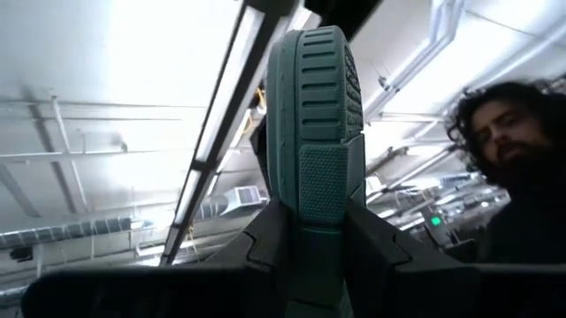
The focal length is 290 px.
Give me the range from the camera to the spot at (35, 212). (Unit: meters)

3.26

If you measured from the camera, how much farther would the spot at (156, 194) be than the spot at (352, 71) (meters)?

3.62

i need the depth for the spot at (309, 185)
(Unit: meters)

0.09

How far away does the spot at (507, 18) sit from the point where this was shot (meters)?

2.58

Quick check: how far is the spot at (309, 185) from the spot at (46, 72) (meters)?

2.42

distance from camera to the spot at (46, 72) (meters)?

1.84

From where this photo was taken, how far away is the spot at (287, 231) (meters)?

0.08

